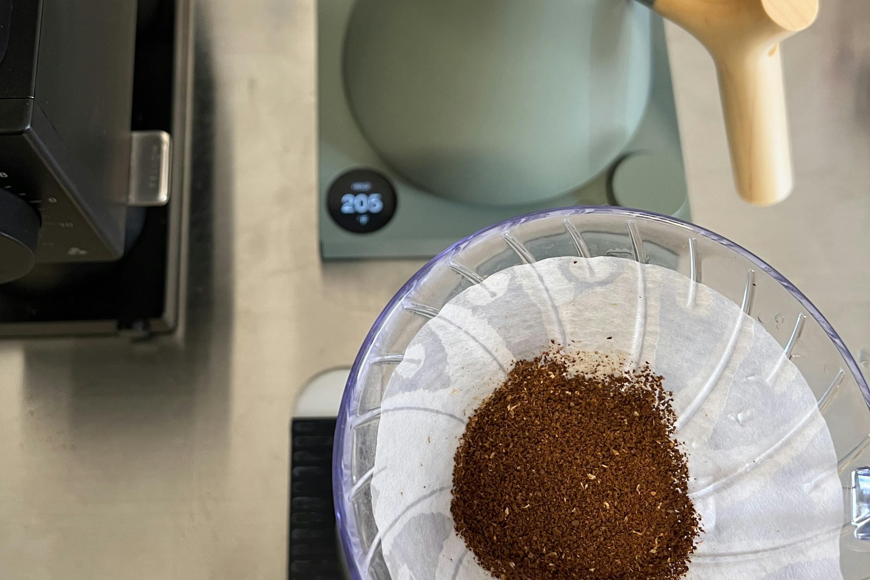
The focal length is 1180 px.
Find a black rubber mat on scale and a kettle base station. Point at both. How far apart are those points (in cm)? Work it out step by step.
Black rubber mat on scale: at (320, 568), depth ≈ 44.5 cm
Kettle base station: at (439, 215), depth ≈ 49.1 cm
Gap across the image ≈ 14.2 cm
Depth gap = 49.1 - 44.5 = 4.6 cm
Total distance = sqrt(gap across the image^2 + depth gap^2) = sqrt(14.2^2 + 4.6^2) = 14.9 cm
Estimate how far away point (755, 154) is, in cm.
38.4
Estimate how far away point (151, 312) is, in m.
0.475
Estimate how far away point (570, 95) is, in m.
0.426
